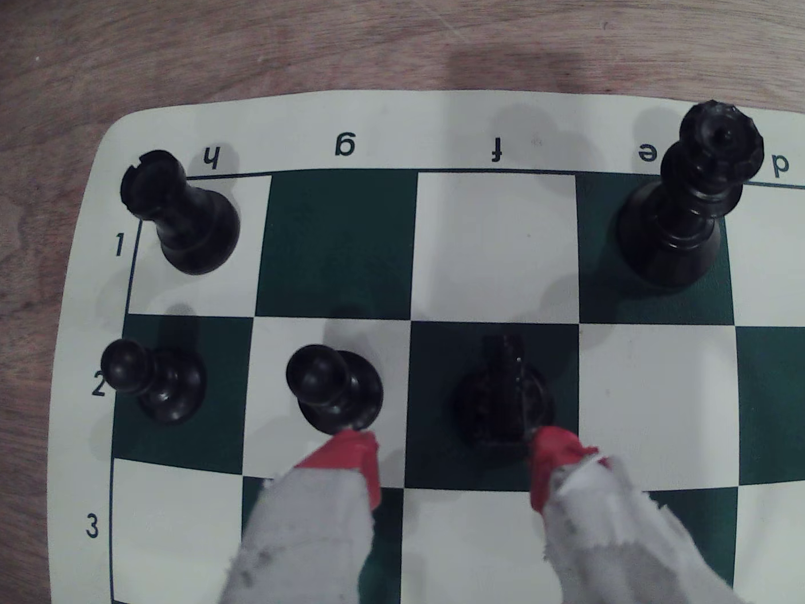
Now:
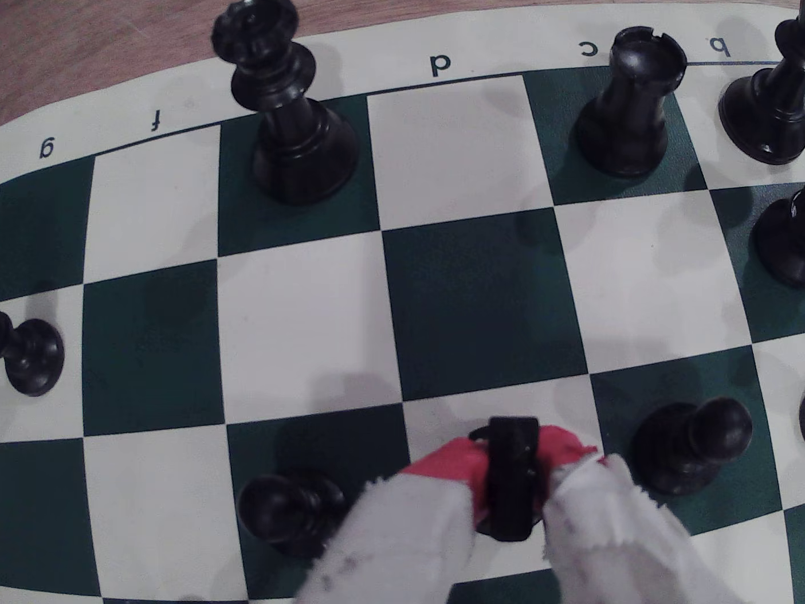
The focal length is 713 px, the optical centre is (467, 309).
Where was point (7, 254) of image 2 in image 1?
[291, 261]
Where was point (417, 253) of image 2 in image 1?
[762, 351]
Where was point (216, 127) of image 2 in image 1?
[571, 177]
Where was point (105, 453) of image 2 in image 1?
[430, 506]
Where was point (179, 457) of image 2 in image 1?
[521, 518]
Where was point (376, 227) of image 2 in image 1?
[731, 321]
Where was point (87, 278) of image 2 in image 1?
[416, 315]
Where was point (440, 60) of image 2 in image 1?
[780, 161]
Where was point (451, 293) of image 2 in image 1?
[784, 393]
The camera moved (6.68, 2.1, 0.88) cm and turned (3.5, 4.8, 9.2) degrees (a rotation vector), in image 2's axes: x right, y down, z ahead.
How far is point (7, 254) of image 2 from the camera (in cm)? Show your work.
Same point in image 1: (291, 261)
Lens distortion: too large to triangulate
Depth ≈ 14.8 cm
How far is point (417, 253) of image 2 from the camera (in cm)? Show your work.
Same point in image 1: (762, 351)
Lens distortion: too large to triangulate
Depth ≈ 14.7 cm
